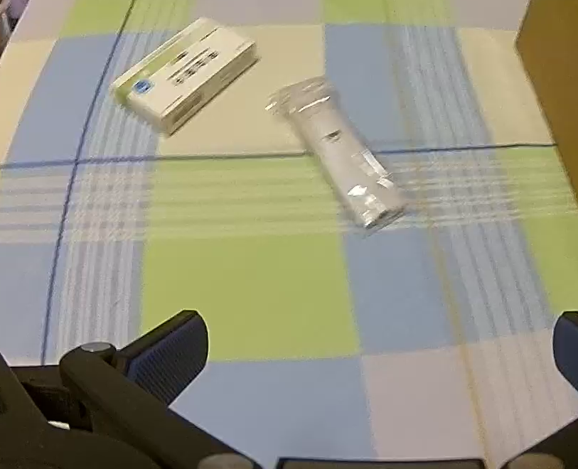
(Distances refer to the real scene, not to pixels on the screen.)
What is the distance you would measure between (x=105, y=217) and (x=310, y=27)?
11.35 inches

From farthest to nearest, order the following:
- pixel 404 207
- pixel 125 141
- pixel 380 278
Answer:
pixel 125 141, pixel 404 207, pixel 380 278

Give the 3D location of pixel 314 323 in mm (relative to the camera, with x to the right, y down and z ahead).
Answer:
(16, 61, 360)

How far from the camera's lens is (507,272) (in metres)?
0.377

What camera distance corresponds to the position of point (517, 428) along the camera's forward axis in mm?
313

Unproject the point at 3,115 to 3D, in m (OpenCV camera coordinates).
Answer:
(-0.287, -0.108, 0.460)

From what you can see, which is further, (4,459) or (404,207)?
(404,207)

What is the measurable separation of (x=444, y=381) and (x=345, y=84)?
0.940 feet

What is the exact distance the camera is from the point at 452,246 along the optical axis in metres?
0.390

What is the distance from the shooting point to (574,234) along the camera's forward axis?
0.393 m

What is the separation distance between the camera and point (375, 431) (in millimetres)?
318

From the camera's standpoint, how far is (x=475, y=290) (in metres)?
0.370

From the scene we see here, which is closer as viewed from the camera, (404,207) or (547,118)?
(404,207)

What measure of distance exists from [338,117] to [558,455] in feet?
1.302

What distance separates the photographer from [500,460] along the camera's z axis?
0.302m

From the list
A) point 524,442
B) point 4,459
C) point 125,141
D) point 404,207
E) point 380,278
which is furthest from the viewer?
point 125,141

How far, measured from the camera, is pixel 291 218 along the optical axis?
15.96 inches

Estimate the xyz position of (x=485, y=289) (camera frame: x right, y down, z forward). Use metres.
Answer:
(0.143, 0.042, 0.371)

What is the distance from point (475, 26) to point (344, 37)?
6.13 inches

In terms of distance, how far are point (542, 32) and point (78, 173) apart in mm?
449

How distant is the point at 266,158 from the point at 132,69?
15.5cm

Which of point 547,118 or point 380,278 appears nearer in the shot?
point 380,278

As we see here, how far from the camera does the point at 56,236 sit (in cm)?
39.4
